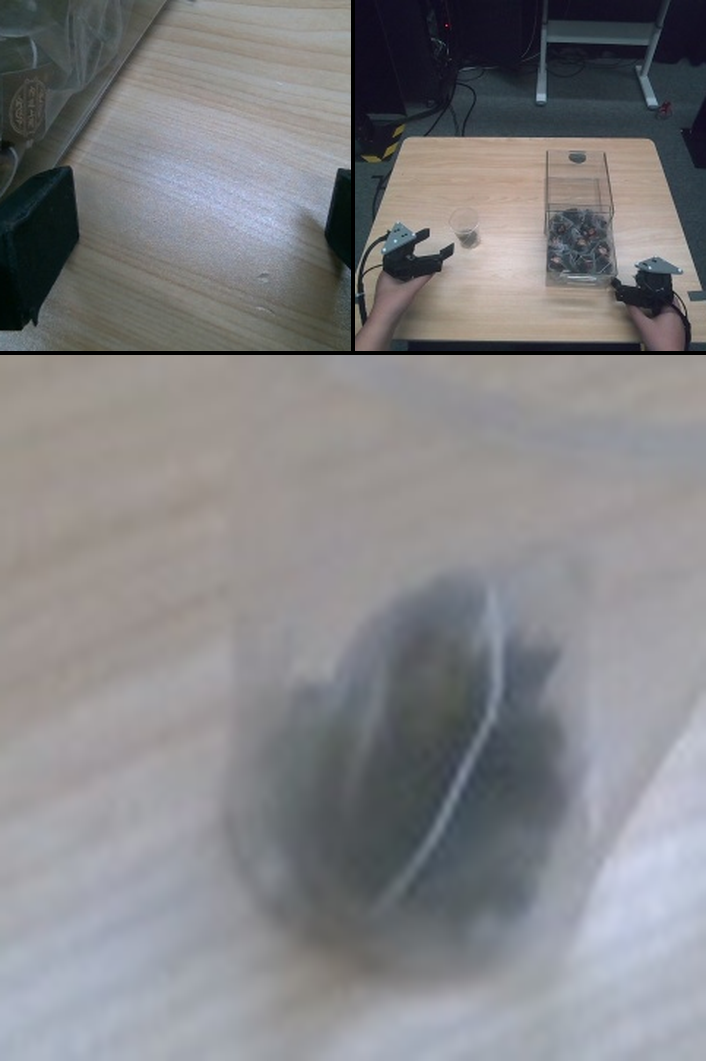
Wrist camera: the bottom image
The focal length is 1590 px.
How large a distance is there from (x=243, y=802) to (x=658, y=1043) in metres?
0.06

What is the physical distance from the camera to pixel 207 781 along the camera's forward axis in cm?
20.9

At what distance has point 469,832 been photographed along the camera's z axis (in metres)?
0.17

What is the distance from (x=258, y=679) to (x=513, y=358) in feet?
0.16

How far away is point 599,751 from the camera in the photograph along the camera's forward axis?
6.30 inches

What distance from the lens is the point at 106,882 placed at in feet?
0.65

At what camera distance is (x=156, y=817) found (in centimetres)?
20.4

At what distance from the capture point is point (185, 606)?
0.750 ft

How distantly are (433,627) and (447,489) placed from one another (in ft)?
0.06

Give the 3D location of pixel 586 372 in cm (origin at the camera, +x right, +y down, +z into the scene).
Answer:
(2.6, -3.8, 17.9)

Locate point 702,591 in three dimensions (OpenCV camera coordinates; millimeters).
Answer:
(31, -11, 141)

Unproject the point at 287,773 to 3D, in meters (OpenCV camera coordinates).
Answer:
(-0.007, 0.007, 0.178)

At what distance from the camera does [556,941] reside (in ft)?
0.65

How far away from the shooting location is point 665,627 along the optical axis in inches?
5.70

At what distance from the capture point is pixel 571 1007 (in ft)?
0.64
